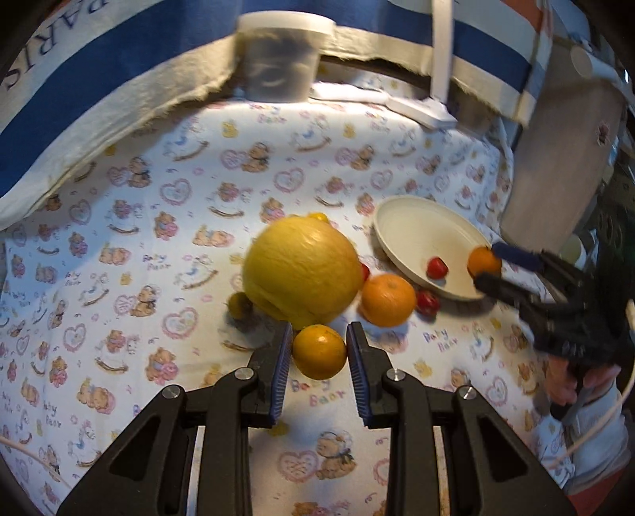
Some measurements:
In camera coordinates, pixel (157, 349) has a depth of 165 millimeters.
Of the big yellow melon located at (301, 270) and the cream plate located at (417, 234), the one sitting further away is the cream plate.
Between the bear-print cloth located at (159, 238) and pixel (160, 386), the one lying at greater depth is the bear-print cloth located at (159, 238).
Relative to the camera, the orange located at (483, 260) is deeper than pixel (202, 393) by 182 millimeters.
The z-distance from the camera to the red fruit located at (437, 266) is 249 millimeters.
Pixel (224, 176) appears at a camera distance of 239 millimeters.
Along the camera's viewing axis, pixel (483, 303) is 252 millimeters out.
